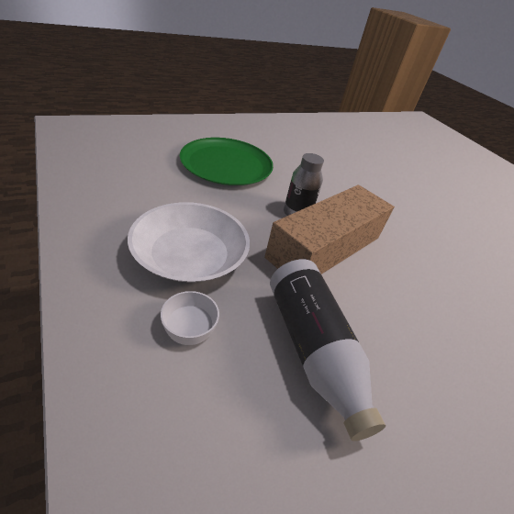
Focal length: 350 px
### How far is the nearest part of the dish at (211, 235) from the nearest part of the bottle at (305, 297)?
3.9cm

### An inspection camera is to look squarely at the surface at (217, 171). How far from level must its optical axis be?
90°

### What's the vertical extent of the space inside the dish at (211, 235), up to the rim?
2.3cm

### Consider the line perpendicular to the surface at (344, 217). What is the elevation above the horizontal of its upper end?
90°

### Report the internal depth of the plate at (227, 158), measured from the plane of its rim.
0.9cm

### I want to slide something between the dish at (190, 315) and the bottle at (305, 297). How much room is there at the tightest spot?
6.3cm

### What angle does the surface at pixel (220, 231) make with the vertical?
46°

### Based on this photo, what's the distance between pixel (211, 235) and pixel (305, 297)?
17.3cm

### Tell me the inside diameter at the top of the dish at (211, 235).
13.2cm

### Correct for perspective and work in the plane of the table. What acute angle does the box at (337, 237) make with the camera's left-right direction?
42°

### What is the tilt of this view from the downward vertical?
48°

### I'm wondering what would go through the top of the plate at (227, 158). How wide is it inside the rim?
15.6cm

